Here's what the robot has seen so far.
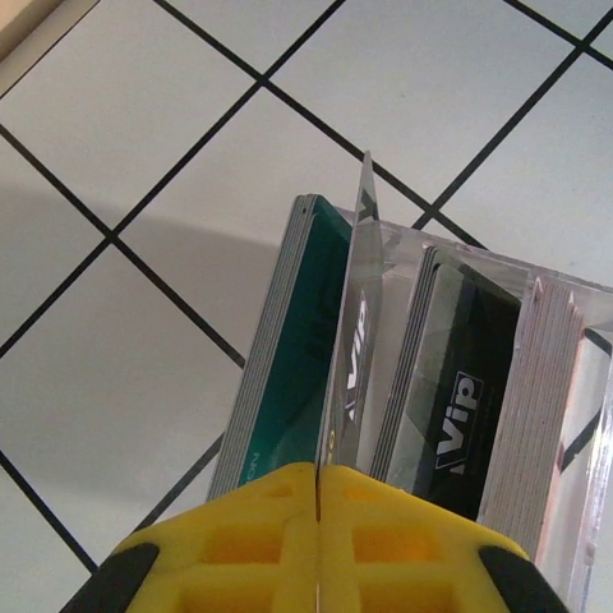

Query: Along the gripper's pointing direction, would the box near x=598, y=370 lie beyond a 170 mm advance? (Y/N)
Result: N.
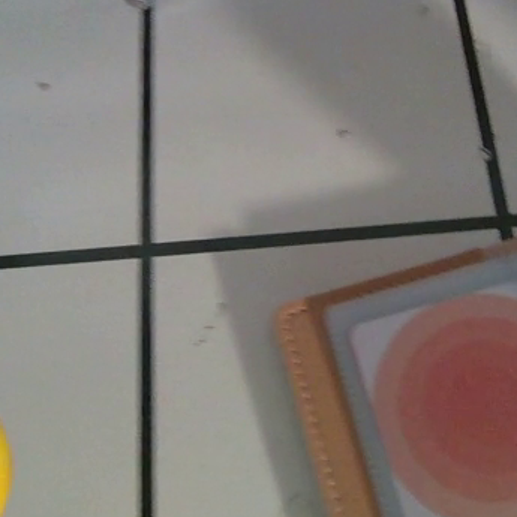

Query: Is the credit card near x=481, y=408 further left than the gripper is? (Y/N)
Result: N.
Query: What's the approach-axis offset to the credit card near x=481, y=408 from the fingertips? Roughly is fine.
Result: Approx. 39 mm.
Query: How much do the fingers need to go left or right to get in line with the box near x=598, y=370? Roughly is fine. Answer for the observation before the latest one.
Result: Right by 108 mm.
